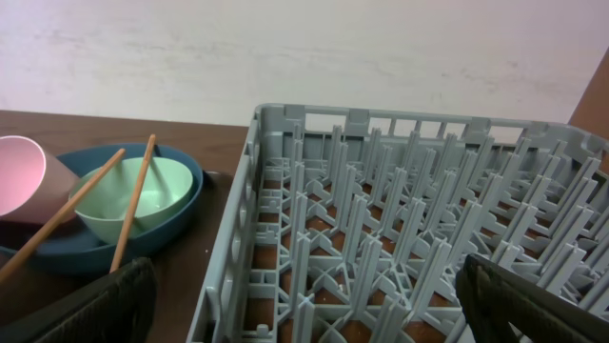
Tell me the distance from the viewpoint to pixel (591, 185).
~0.318 metres
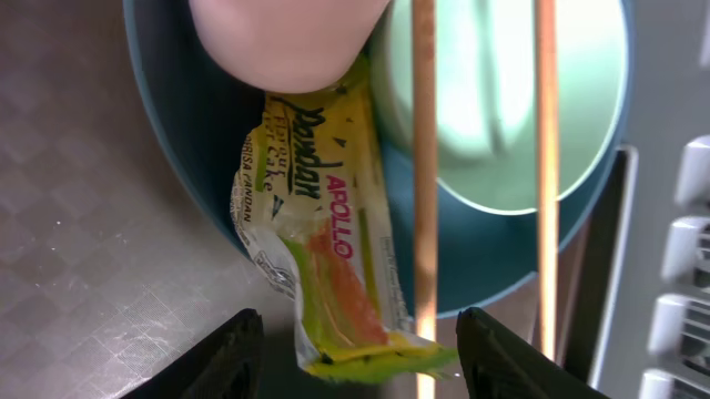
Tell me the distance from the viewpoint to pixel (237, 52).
~0.110 metres
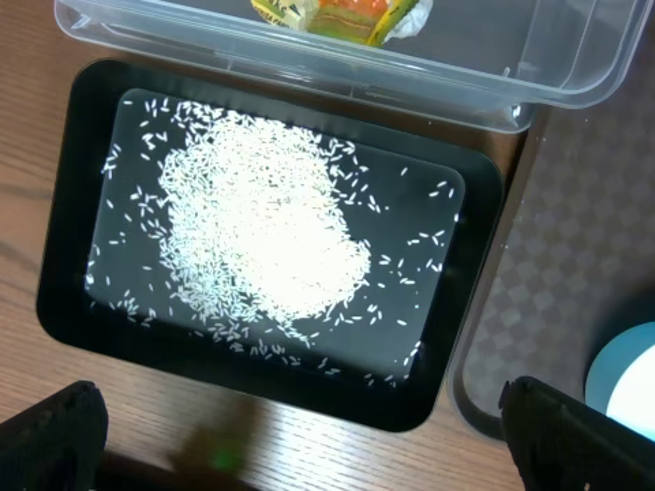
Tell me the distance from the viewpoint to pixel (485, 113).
~0.297 metres
